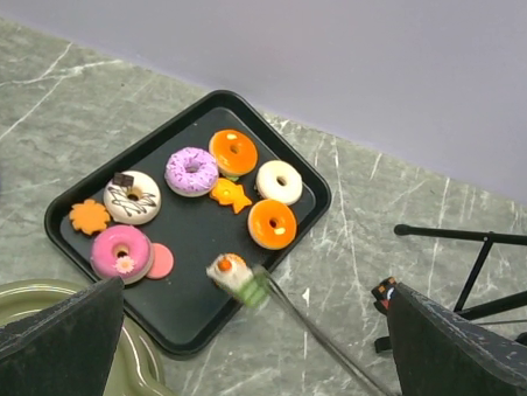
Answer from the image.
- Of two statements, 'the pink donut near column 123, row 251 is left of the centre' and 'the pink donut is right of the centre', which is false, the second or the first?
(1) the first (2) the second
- (2) the second
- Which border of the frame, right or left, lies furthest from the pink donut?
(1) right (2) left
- (1) right
